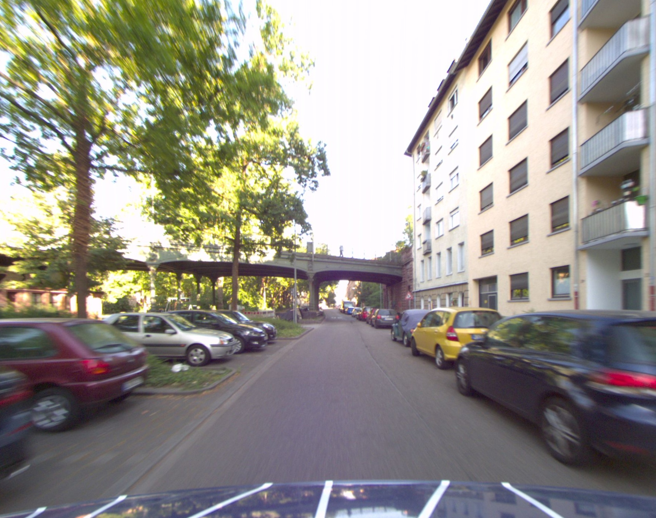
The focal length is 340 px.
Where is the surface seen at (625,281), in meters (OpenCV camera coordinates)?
(10.69, 0.89, 12.34)

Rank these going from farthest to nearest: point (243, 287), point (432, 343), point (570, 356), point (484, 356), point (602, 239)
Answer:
point (243, 287)
point (602, 239)
point (432, 343)
point (484, 356)
point (570, 356)

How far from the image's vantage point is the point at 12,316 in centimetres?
1231

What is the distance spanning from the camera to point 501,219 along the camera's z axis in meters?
18.9

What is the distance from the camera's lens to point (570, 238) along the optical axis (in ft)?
44.6

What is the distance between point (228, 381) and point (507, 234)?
16441 millimetres

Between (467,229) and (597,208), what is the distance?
10841 mm

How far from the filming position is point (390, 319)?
78.7 feet

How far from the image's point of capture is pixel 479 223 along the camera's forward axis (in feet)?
70.6

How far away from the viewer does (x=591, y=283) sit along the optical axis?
1245 centimetres

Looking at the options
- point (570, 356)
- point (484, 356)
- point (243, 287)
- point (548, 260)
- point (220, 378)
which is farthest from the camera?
point (243, 287)

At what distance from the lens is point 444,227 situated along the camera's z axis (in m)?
27.5

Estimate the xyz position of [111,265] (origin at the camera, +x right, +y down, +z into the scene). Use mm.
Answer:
(-10532, 424, 16818)

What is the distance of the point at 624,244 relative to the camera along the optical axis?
11.0 meters

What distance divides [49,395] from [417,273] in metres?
32.7

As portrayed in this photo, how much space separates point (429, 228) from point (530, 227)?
15.8 metres

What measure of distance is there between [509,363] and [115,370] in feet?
17.0

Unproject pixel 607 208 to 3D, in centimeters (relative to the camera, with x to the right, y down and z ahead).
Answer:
(1012, -173, 1287)

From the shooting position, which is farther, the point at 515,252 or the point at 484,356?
the point at 515,252

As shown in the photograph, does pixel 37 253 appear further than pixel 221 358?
Yes

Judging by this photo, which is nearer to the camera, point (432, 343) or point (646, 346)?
point (646, 346)

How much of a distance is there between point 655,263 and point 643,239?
0.78 m

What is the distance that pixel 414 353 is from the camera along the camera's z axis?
1015 cm
